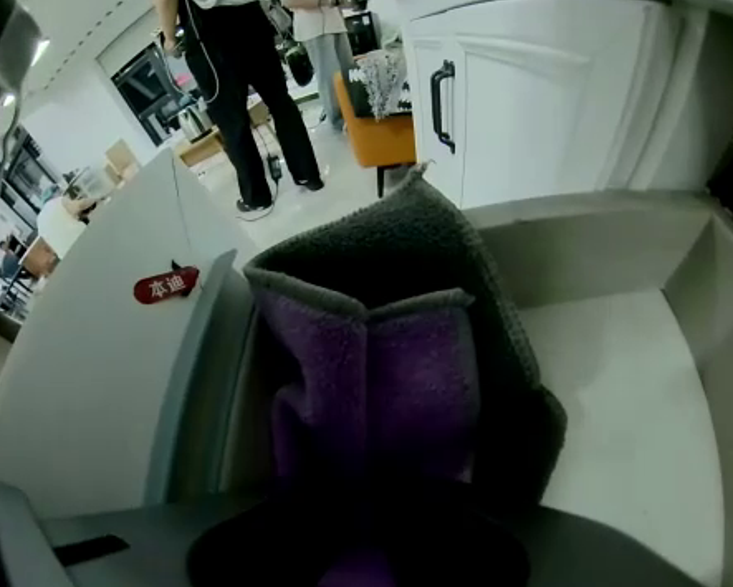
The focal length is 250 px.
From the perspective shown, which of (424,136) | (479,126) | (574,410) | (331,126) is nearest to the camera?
(574,410)

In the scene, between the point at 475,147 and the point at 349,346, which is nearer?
the point at 349,346

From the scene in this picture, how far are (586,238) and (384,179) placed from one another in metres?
1.22

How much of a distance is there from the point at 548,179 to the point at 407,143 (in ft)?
3.18

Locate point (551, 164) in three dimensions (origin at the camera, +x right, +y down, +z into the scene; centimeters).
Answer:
(11.6, -8.8, 13.6)

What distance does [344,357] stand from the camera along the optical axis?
9.4 cm

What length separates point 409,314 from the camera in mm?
101

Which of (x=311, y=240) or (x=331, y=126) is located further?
(x=331, y=126)

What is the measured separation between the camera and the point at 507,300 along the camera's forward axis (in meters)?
0.10

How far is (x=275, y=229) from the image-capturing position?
120.6 centimetres

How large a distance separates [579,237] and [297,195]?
1449 millimetres

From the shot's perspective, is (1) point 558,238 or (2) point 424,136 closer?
(1) point 558,238

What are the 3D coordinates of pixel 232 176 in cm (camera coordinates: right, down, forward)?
(-107.0, -99.5, 189.1)

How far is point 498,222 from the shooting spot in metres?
0.09

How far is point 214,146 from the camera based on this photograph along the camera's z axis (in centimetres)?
127.2

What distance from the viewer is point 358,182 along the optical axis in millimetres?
1300

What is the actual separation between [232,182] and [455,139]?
6.500 feet

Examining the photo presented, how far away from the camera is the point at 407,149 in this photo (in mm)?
985

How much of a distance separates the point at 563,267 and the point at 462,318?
5.5 cm

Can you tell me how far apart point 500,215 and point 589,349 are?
0.256 ft

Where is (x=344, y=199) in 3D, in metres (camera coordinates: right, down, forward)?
(-0.103, -0.461, 1.223)

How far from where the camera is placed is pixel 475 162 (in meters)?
0.27

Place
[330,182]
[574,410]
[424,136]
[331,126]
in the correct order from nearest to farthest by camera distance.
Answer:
[574,410], [424,136], [330,182], [331,126]
